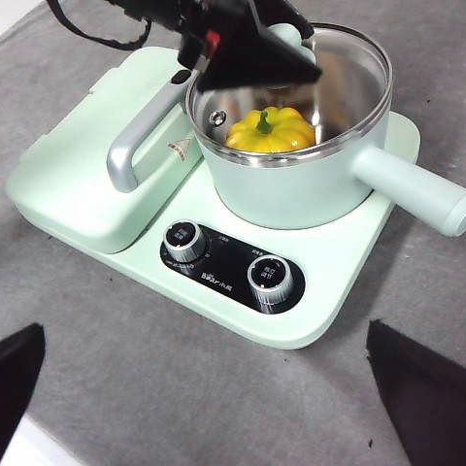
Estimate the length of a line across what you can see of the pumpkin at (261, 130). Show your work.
Real size ≈ 7.2 cm
Opposite edges: (228, 130), (313, 130)
Apparent size = 313 - 228 = 85 px
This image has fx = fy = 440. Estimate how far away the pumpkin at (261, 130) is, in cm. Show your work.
Distance from the camera = focal length * real size / apparent size = 440 * 7.2 / 85 = 37.3 cm
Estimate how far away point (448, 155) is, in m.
0.440
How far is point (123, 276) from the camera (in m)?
0.454
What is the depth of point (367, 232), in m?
0.351
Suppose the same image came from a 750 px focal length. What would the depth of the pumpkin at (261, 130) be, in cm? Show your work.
Distance from the camera = focal length * real size / apparent size = 750 * 7.2 / 85 = 63.5 cm
